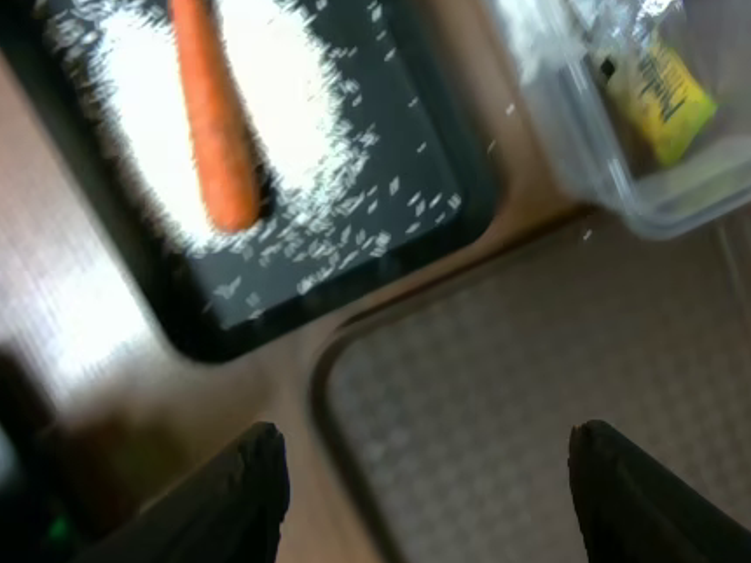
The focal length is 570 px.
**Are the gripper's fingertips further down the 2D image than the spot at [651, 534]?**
No.

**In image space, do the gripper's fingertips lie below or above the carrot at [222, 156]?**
Below.

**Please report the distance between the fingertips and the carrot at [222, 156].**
Roughly 9.3 in.

